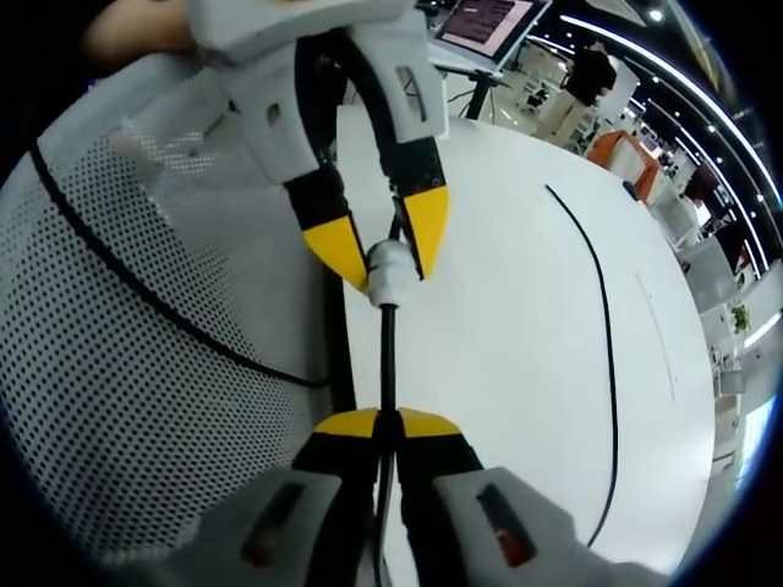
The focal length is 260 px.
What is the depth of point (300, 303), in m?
0.220
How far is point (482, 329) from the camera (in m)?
0.235
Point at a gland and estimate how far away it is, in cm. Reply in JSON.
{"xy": [389, 270], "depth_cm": 11.0}
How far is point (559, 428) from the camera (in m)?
0.196
